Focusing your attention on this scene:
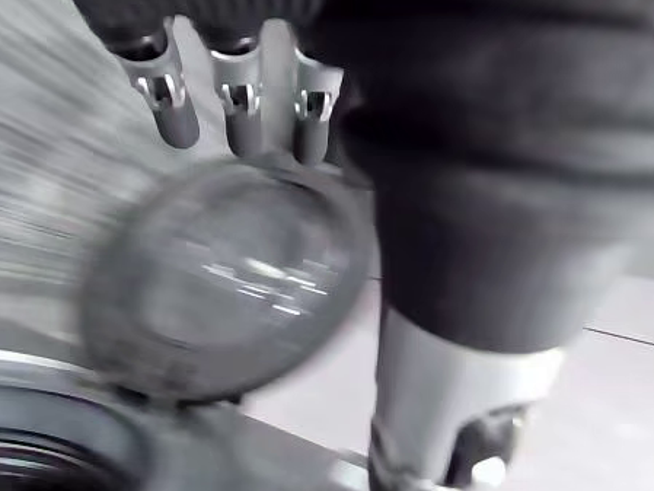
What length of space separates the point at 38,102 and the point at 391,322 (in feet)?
2.726

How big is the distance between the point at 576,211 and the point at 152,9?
0.074 m

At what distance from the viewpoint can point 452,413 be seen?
0.300 feet

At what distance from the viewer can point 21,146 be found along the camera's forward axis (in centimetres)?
69.1

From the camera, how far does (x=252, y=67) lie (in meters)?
0.155

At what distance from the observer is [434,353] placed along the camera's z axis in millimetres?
82

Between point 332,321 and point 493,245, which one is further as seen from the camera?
point 332,321

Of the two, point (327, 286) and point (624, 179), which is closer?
point (624, 179)

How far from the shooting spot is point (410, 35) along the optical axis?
0.052 m

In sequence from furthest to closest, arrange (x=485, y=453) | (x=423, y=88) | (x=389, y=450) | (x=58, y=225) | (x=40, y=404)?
(x=58, y=225), (x=40, y=404), (x=389, y=450), (x=485, y=453), (x=423, y=88)

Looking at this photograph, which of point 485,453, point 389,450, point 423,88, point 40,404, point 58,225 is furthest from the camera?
point 58,225

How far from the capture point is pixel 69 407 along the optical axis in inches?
17.40

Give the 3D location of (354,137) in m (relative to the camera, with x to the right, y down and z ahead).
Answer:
(0.004, -0.017, 0.068)

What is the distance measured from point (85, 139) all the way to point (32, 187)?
0.438 ft

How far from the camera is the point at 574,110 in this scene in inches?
2.04

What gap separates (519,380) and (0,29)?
0.837m

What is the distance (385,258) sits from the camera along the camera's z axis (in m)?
0.079

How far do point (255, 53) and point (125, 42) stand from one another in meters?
0.059

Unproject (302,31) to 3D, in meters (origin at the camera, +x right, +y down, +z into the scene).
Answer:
(-0.004, -0.032, 0.064)

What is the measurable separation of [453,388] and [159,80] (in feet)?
0.404

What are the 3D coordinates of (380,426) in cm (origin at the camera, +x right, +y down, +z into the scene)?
(1.4, 4.7, 11.9)

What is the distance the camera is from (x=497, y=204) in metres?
0.059

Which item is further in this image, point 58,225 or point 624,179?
point 58,225
